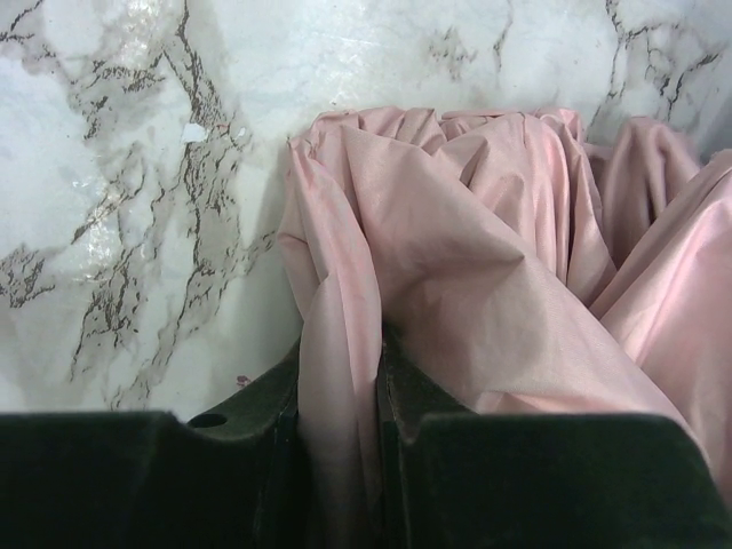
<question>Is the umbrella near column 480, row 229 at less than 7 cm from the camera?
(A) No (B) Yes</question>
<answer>A</answer>
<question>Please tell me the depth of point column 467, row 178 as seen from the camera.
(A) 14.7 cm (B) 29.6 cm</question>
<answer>A</answer>
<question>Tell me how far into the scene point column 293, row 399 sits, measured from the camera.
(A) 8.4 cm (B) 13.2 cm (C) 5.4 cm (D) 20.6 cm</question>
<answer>A</answer>
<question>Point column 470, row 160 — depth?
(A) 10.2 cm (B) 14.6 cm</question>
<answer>B</answer>
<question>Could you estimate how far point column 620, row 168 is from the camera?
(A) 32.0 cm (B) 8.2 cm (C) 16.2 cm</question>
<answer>C</answer>
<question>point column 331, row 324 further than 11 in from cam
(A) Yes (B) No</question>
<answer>B</answer>
